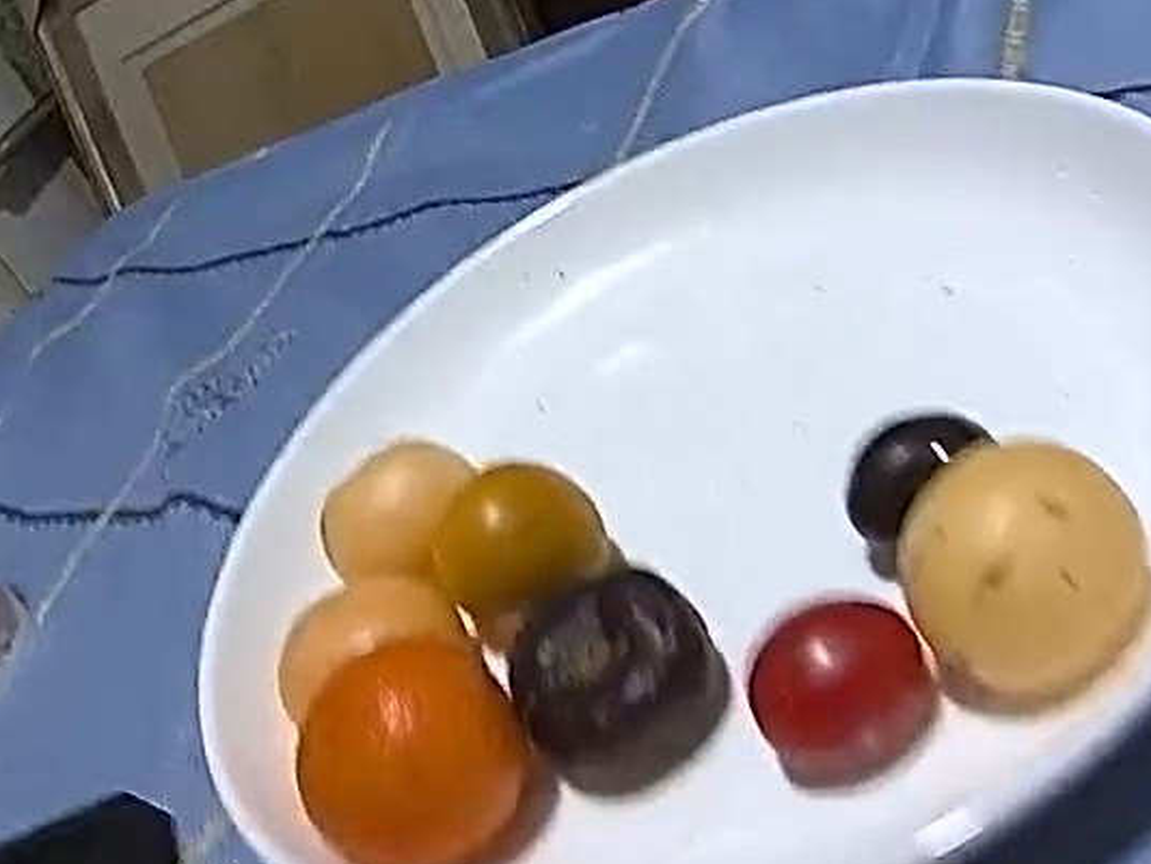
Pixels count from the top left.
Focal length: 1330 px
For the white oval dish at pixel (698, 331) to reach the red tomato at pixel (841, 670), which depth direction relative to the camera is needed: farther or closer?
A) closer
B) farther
A) closer
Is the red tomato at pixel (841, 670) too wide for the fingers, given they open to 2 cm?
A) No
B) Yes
B) Yes
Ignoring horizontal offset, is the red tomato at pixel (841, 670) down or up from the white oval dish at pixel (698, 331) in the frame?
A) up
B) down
B) down
